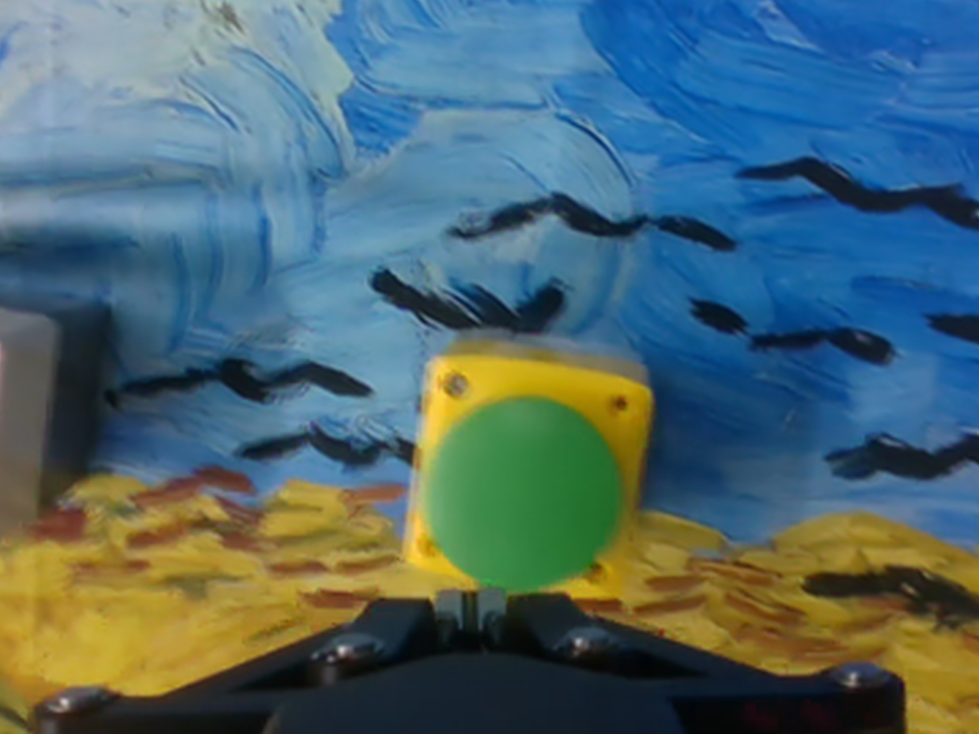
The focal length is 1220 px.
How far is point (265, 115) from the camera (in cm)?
44.2
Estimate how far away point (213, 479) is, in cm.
45.8
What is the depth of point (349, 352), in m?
0.449
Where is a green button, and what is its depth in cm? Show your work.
Pixel: (523, 485)
Opposite edges: (428, 526), (616, 463)
Size in the image = √((616 − 428)² + (526 − 463)²) = 198 px
Physical size ≈ 5.9 cm
Depth = focal length × physical size ÷ size in the image = 1220 × 5.9 ÷ 198 = 36.4 cm
